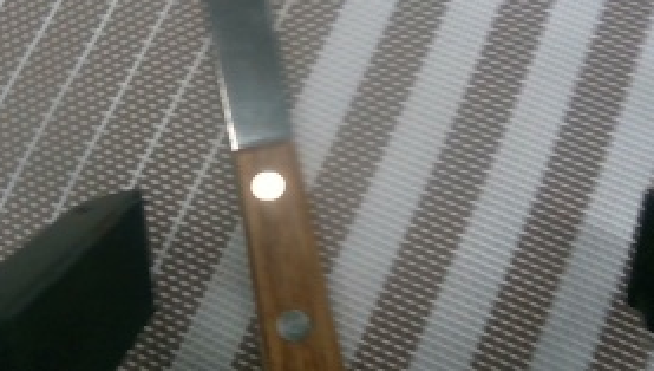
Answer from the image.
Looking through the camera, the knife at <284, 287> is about 96 millimeters away.
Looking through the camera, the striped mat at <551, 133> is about 113 millimeters away.
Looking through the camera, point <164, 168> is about 114 millimeters away.
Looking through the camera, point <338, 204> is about 111 millimeters away.
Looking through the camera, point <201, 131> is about 115 millimeters away.
